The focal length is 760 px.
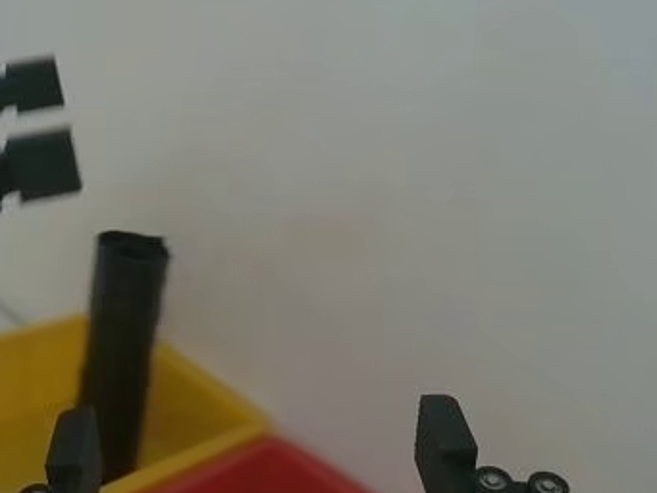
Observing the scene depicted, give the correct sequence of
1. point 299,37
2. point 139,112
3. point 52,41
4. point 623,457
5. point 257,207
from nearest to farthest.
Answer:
point 623,457 < point 299,37 < point 257,207 < point 139,112 < point 52,41

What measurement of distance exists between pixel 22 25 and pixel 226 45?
226 mm

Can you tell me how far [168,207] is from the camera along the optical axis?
0.512 metres

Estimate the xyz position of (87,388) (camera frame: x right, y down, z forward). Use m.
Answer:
(-0.146, 0.086, 0.445)

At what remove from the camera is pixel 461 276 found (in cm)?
39.2

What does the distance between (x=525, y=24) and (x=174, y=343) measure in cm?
31.3

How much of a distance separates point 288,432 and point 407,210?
0.545 ft

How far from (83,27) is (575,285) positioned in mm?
384

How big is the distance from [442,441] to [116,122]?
1.404ft

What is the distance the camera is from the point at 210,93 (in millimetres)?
474

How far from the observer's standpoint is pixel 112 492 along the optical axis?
0.373 metres

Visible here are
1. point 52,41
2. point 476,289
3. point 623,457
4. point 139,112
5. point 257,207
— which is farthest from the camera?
point 52,41

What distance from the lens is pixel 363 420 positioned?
1.441 feet

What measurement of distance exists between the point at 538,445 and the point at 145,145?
0.314 meters

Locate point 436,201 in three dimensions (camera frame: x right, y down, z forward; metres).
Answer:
(0.053, -0.023, 0.395)

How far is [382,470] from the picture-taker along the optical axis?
0.436m

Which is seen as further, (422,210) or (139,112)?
(139,112)

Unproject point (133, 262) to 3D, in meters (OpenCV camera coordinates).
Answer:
(-0.108, 0.009, 0.412)

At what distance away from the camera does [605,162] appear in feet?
1.128

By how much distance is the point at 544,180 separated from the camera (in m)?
0.361

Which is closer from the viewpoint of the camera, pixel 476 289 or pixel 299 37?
pixel 476 289

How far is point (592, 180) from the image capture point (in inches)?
13.71

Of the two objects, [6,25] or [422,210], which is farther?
[6,25]
